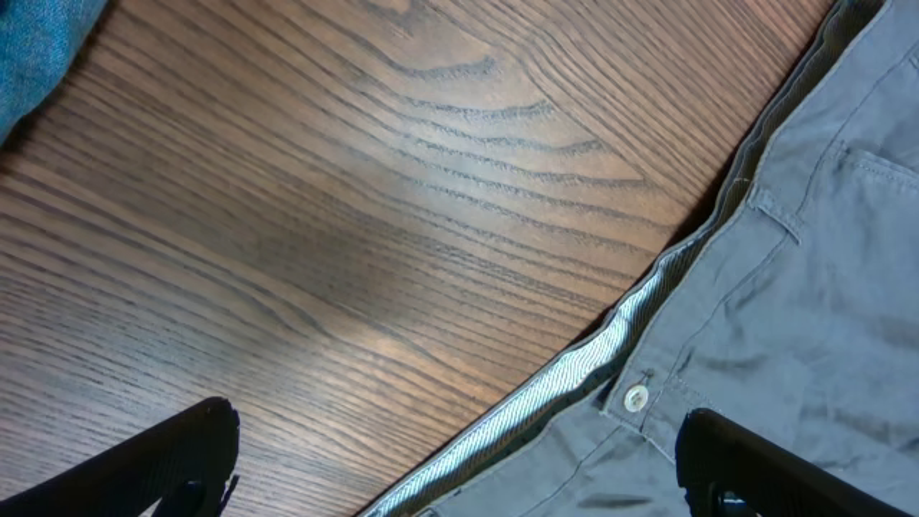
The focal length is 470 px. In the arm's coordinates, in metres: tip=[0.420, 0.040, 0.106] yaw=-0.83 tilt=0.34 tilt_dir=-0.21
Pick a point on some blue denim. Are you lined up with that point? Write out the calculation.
Blue denim: pixel (46, 26)
Where the gripper would land: (385, 273)
Error right in the image ≈ -0.095 m
Error up in the image ≈ 0.086 m
Image right, in the arm's axes = (cos(yaw), sin(yaw)) = (cos(-0.83), sin(-0.83)) = (0.675, -0.738)
Image up, in the arm's axes = (-sin(yaw), cos(yaw)) = (0.738, 0.675)
Move = error right × image right + error up × image up = -0.095 × (0.675, -0.738) + 0.086 × (0.738, 0.675) = (-0.001, 0.128) m
Goal = tip + move = (0.420, 0.040) + (-0.001, 0.128) = (0.419, 0.168) m
Length of the move = √((-0.001)² + 0.128²) = 0.128 m
Lined up (within 0.02 m)? 0.128 ≥ 0.02, so no
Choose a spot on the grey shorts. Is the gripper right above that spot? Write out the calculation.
Grey shorts: pixel (761, 331)
Where the gripper would land: (385, 273)
Error right in the image ≈ 0.217 m
Error up in the image ≈ -0.051 m
Image right, in the arm's axes = (cos(yaw), sin(yaw)) = (cos(-0.83), sin(-0.83)) = (0.675, -0.738)
Image up, in the arm's axes = (-sin(yaw), cos(yaw)) = (0.738, 0.675)
Move = error right × image right + error up × image up = 0.217 × (0.675, -0.738) + (-0.051) × (0.738, 0.675) = (0.109, -0.195) m
Goal = tip + move = (0.420, 0.040) + (0.109, -0.195) = (0.529, -0.155) m
Length of the move = √(0.109² + (-0.195)²) = 0.223 m
Lined up (within 0.02 m)? 0.223 ≥ 0.02, so no
